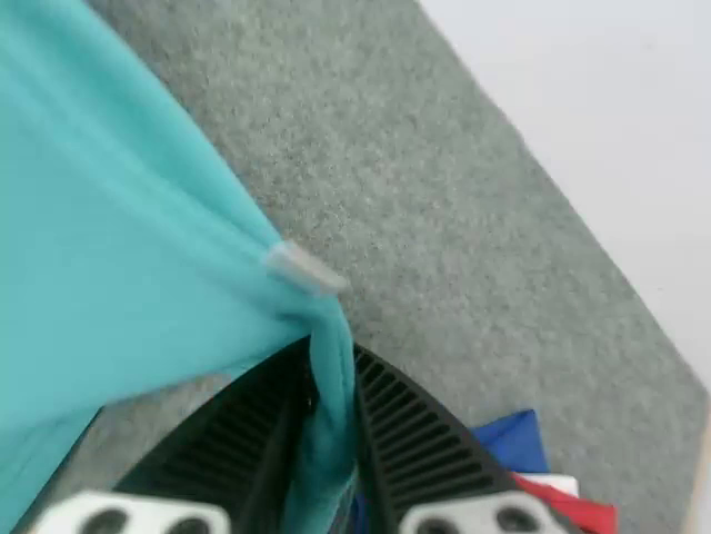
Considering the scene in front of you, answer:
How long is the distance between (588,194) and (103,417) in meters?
0.441

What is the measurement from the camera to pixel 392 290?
35.3 cm

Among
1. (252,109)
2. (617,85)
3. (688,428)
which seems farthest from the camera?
(688,428)

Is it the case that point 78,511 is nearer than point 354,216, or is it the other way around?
point 78,511

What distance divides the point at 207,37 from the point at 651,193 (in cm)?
39.0

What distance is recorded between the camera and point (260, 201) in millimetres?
312

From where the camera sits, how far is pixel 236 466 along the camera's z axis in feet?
0.284

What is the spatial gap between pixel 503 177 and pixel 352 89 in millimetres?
160

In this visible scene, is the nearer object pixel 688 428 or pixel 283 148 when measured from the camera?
pixel 283 148

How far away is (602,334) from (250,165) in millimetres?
365

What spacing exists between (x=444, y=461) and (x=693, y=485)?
571 mm

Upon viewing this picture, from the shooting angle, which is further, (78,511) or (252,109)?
(252,109)

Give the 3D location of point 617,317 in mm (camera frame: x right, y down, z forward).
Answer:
(249, 50, 499)

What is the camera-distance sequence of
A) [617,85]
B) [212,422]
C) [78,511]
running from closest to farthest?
1. [78,511]
2. [212,422]
3. [617,85]

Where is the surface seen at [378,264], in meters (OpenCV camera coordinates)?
(0.008, -0.002, 0.351)

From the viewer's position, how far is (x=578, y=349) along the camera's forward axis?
0.455 metres

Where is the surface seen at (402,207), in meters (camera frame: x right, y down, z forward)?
(0.027, -0.045, 0.374)

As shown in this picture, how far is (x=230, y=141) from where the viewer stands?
12.16 inches

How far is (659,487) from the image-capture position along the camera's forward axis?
0.482 m

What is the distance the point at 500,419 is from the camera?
383mm

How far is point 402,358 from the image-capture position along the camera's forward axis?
1.135 ft

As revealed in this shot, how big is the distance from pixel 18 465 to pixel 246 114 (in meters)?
0.223

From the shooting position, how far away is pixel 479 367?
0.384 meters
